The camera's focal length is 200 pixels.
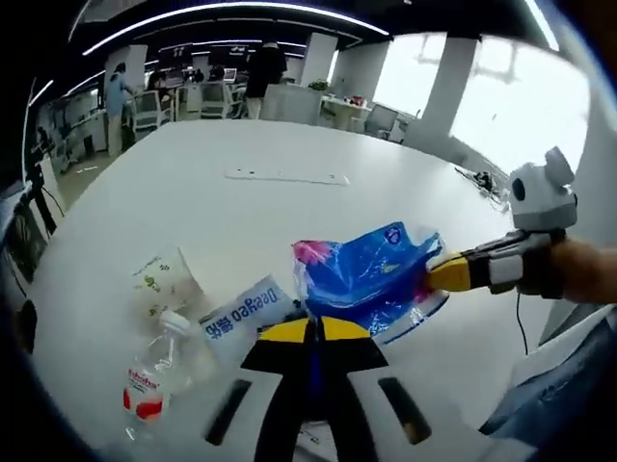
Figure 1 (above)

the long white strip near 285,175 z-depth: 0.459 meters
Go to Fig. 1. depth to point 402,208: 0.461 meters
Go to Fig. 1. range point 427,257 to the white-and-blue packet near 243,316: 0.187 meters
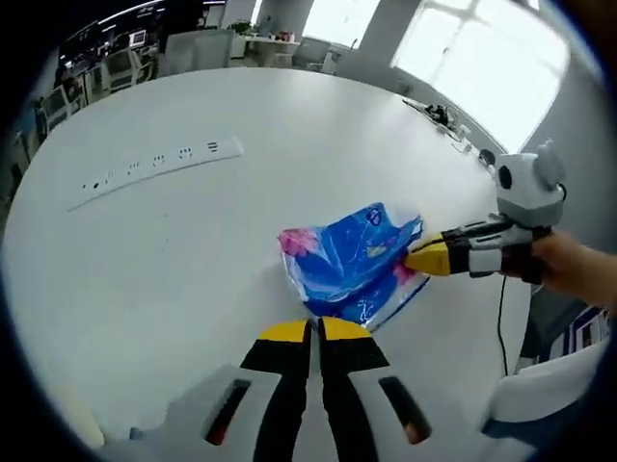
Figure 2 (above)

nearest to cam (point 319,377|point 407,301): Point 319,377
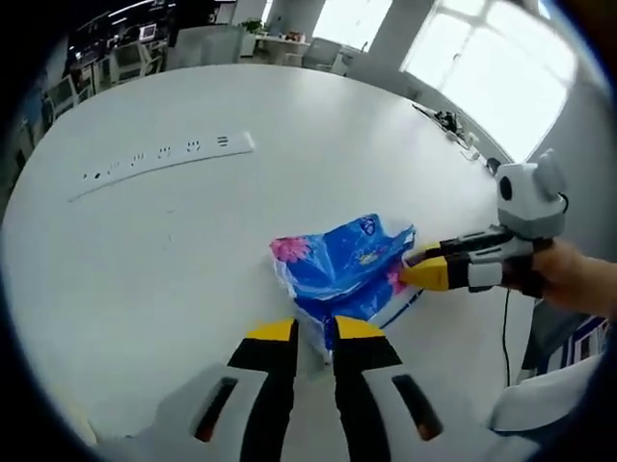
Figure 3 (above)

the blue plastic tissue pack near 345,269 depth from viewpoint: 0.161 meters
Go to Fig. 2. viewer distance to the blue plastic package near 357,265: 0.154 meters
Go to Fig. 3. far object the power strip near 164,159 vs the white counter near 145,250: The power strip
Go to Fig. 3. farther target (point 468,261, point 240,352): Point 468,261
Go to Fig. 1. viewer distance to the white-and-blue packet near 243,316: 0.187 meters
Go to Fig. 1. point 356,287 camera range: 0.146 meters
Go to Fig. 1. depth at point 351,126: 2.820 meters
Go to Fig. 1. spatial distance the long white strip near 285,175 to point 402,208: 0.290 meters
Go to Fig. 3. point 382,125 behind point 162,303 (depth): 0.333 meters
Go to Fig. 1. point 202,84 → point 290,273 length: 2.813 meters
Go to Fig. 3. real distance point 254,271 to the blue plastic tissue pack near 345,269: 0.074 meters
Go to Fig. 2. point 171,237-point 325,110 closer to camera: Point 171,237
